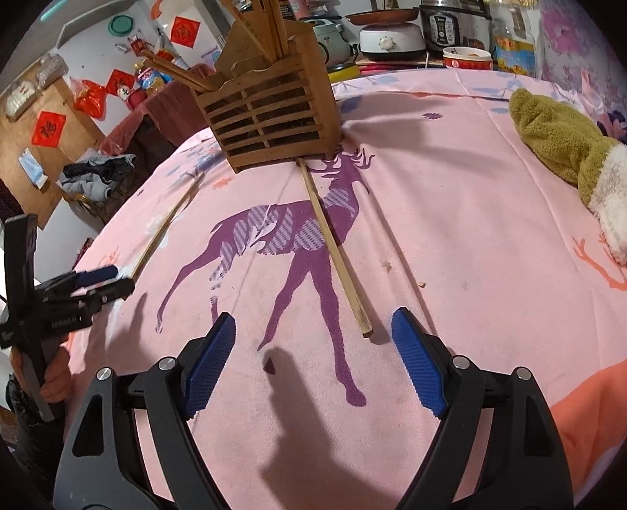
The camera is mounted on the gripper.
Input: Quick one: depth of the slatted wooden holder near (270,114) (meters)?
Output: Its depth is about 0.226m.
Input: Taking 0.2m as the threshold, is the point at (231,139) beyond it from the camera?
Output: Yes
Input: whats closer to the camera the point at (251,105) or the point at (507,150)
Output: The closer one is the point at (507,150).
Input: Say which is more distant from the camera: the point at (264,401) or the point at (289,451).
Output: Looks like the point at (264,401).
